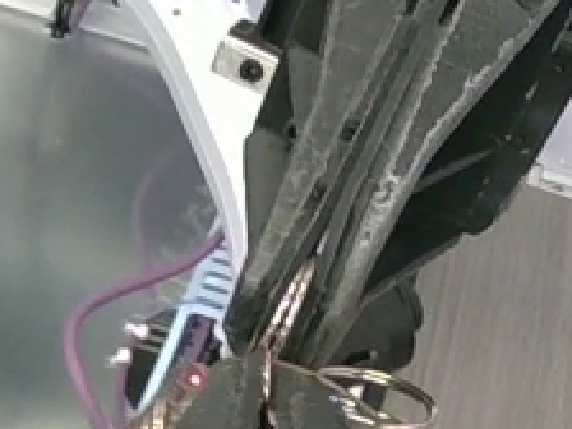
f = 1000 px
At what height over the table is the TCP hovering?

418 millimeters

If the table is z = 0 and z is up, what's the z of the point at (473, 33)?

431 millimeters

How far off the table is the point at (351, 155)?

420 millimeters

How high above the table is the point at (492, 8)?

433 millimeters

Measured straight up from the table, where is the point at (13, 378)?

0 millimeters

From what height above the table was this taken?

551 millimeters

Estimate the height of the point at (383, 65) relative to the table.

427 millimeters

